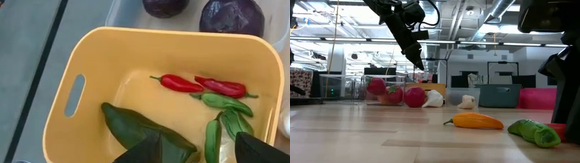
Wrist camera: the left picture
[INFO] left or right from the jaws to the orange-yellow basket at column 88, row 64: left
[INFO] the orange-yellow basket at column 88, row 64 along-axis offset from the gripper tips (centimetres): 15
